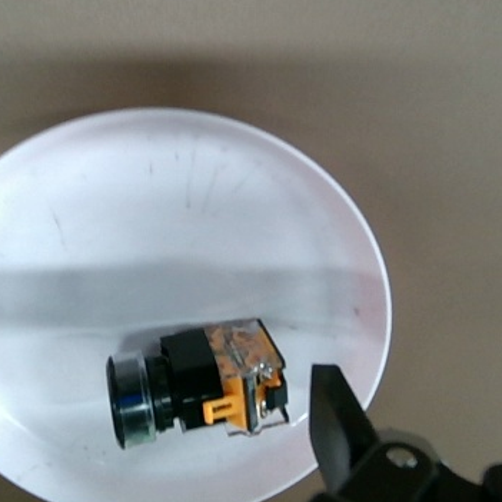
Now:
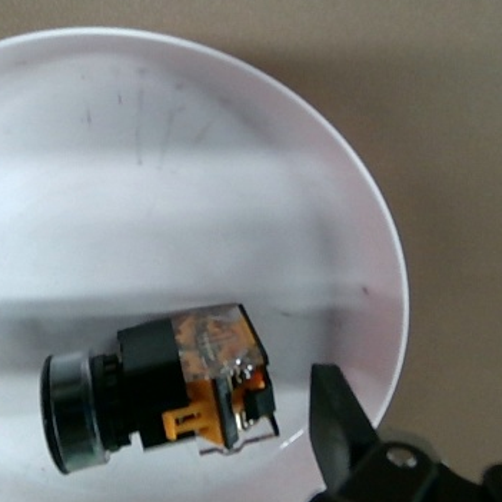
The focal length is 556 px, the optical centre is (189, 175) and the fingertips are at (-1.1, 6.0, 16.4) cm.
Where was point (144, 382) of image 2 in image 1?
[189, 378]
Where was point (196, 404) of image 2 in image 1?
[229, 396]
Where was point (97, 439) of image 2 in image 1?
[152, 422]
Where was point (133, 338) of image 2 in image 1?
[175, 344]
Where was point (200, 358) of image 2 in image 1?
[232, 361]
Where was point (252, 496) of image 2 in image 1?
[265, 471]
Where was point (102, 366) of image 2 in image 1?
[154, 365]
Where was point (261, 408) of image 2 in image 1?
[277, 401]
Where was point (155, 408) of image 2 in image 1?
[197, 398]
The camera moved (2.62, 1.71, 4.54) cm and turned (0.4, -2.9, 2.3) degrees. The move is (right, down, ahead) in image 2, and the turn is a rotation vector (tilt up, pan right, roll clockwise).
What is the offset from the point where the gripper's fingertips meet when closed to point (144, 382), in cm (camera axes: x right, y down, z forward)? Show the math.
Match in image 1: (189, 378)
Lens distortion: small
Without the rotation = (189, 378) rotated by (-0.4, 2.9, -2.3) degrees = (225, 382)
Parallax in x = 225 - 144 = 81 px
Pixels from centre = 225 - 189 = 36 px
Depth = (focal length * move right - pixels from centre * move ahead) / parallax = (556 * 2.62 - 36 * 4.54) / 81 = (1456.72 - 163.44) / 81 = 1293.28 / 81 = 16.0 cm
Right of the camera = (x - centre x) * depth / focal length = (144 - 189) * 16.0 / 556 = -1.3 cm
Down from the camera = (y - centre y) * depth / focal length = (382 - 175) * 16.0 / 556 = 6.0 cm
From the fingertips = (right, down, depth) - fingertips = (-1.3, 6.0, 16.0) - (-1.1, 6.0, 16.4) = (-0.2, 0.0, -0.4) cm
Between the fingers? yes
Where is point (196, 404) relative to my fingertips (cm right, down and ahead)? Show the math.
Match in image 1: (229, 396)
Lens distortion: small
Without the rotation = (229, 396) rotated by (-0.4, 2.9, -2.3) degrees = (267, 399)
Parallax in x = 267 - 196 = 71 px
Pixels from centre = 267 - 189 = 78 px
Depth = (focal length * move right - pixels from centre * move ahead) / parallax = (556 * 2.62 - 78 * 4.54) / 71 = (1456.72 - 354.12) / 71 = 1102.6 / 71 = 15.5 cm
Right of the camera = (x - centre x) * depth / focal length = (196 - 189) * 15.5 / 556 = 0.2 cm
Down from the camera = (y - centre y) * depth / focal length = (404 - 175) * 15.5 / 556 = 6.4 cm
From the fingertips = (right, down, depth) - fingertips = (0.2, 6.4, 15.5) - (-1.1, 6.0, 16.4) = (1.3, 0.4, -0.9) cm
Between the fingers? yes
